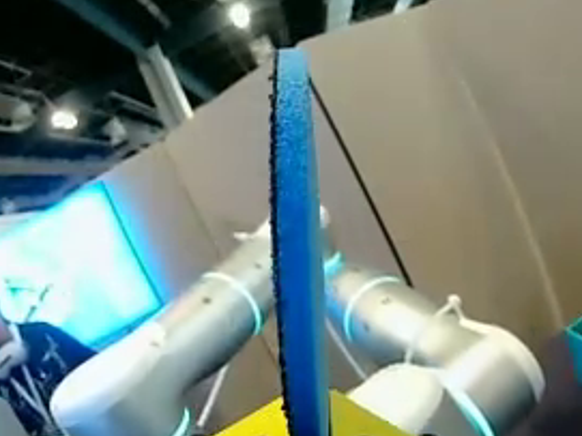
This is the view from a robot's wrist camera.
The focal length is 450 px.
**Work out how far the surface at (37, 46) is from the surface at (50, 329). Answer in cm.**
approx. 457.4 cm

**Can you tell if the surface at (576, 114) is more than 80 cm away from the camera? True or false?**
true

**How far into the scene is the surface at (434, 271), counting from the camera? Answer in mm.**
approx. 1776 mm

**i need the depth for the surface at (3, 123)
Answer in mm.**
approx. 5094 mm

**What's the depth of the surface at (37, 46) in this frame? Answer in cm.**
approx. 468.3 cm

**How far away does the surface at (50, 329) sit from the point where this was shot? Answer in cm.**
approx. 158.9 cm

